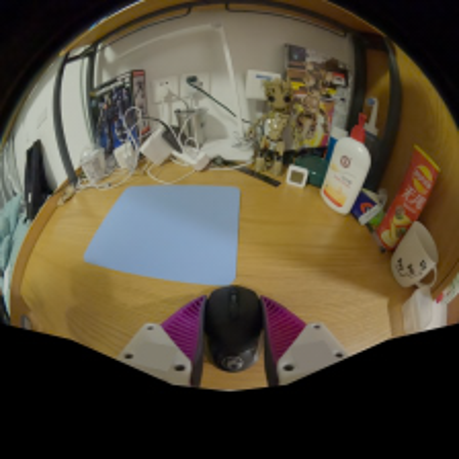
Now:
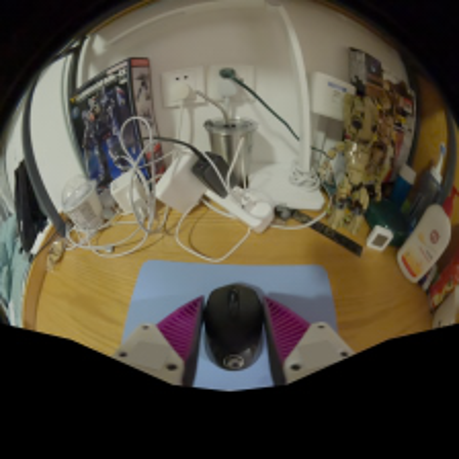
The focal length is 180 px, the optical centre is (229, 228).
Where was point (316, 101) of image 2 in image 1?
[247, 89]
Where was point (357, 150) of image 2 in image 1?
[277, 117]
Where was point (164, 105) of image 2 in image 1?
[153, 101]
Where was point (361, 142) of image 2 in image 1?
[277, 110]
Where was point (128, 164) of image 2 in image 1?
[126, 136]
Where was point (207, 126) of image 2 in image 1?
[176, 112]
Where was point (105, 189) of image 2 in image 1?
[109, 156]
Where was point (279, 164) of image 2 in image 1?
[230, 138]
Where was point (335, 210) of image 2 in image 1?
[256, 158]
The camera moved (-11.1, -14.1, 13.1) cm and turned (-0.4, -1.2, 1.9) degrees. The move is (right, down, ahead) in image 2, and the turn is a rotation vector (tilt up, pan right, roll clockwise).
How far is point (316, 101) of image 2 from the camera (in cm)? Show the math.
In image 1: (247, 89)
Lens distortion: too large to triangulate
Depth by eye ≈ 22.8 cm
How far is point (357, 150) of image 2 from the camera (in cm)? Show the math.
In image 1: (277, 117)
Lens distortion: too large to triangulate
Depth by eye ≈ 22.5 cm
